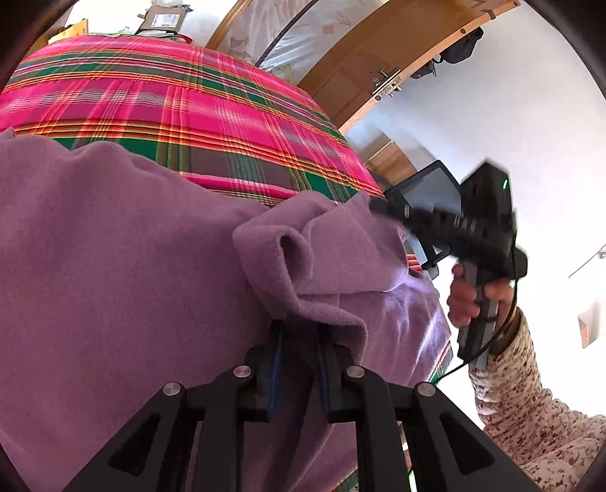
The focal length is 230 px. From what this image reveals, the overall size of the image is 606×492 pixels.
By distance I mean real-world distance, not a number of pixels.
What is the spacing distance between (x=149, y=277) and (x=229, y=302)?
1.68 inches

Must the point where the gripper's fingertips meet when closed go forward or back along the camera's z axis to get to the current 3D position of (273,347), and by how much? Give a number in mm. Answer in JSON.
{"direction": "back", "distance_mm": 35}

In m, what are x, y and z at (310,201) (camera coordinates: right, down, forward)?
(0.008, -0.052, 0.184)

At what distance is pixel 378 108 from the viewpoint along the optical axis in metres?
1.152

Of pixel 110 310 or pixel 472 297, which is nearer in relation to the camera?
pixel 110 310

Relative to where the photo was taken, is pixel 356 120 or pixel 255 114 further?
pixel 356 120

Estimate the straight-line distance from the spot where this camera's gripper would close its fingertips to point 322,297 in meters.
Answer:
0.034

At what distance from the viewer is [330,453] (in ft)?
0.355

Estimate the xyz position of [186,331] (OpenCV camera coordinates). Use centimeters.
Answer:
(-5.3, 3.1, 9.6)

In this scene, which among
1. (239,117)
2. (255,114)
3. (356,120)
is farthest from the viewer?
(356,120)

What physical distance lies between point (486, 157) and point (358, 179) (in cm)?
100.6

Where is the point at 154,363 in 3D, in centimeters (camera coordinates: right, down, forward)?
(-6.4, 4.3, 8.1)

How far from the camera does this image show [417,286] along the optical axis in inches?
11.59

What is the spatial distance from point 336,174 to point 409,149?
3.570 feet

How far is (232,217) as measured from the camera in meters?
0.133

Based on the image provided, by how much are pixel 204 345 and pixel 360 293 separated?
0.143 meters

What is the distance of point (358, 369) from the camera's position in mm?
80

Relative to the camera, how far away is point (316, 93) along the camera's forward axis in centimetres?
121.9

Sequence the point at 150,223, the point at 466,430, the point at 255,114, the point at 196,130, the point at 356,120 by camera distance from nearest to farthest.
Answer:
the point at 466,430 < the point at 150,223 < the point at 196,130 < the point at 255,114 < the point at 356,120

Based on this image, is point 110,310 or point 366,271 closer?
point 110,310

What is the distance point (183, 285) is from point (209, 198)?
5.9 cm

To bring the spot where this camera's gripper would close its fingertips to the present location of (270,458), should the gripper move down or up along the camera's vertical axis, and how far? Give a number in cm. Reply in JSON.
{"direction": "down", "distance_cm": 6.5}

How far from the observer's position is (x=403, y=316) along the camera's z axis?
0.774 ft

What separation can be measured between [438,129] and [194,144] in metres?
1.301

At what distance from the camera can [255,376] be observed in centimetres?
7.8

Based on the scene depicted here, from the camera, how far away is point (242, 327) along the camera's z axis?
115mm

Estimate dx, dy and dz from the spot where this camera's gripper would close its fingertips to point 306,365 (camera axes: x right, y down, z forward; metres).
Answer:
(0.004, 0.026, 0.001)
